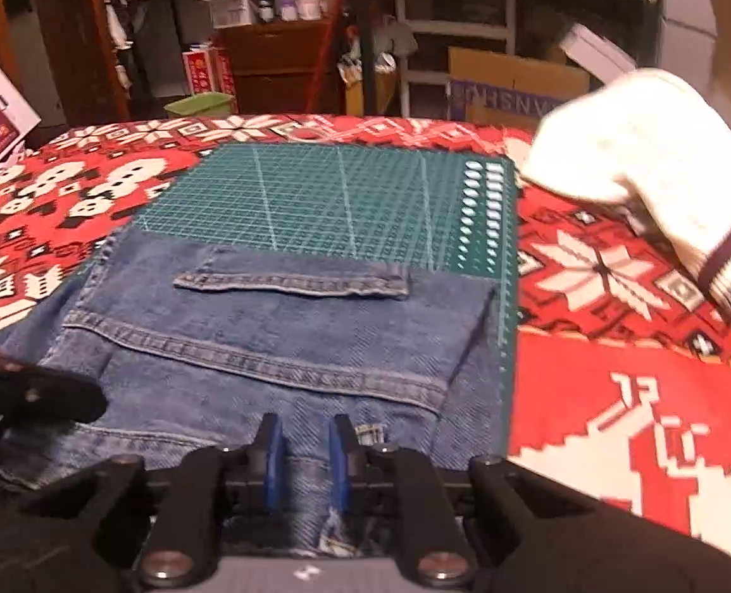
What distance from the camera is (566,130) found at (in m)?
0.40

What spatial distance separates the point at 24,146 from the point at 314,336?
5.500 ft

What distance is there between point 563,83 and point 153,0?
6.156ft

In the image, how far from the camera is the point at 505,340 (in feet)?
0.78

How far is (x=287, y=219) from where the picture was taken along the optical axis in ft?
1.11

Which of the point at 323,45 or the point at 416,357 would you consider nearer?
the point at 416,357

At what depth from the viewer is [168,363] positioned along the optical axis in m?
0.19

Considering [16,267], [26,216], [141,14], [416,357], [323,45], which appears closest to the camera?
[416,357]

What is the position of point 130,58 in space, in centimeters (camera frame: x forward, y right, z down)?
(174.3, -102.1, -109.8)

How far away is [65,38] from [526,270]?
9.255 ft

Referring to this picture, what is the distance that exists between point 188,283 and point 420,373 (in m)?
0.13

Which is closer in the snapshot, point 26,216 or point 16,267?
point 16,267

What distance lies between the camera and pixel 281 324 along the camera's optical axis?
0.21 meters

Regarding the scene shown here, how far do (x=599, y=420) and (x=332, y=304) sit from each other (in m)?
0.14

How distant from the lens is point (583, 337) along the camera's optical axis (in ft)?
0.78

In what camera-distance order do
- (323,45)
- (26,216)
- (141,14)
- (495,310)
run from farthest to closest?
(141,14)
(323,45)
(26,216)
(495,310)

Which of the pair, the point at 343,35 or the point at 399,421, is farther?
the point at 343,35

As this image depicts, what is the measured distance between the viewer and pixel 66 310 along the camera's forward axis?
0.24 meters

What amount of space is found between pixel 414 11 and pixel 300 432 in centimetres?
182.2

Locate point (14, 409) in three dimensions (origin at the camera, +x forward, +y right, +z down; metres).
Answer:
(0.131, -0.124, 0.040)

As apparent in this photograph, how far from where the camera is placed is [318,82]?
156.9cm

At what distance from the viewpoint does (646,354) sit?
225mm

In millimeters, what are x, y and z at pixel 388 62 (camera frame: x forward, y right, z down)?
(1537, 101, -832)
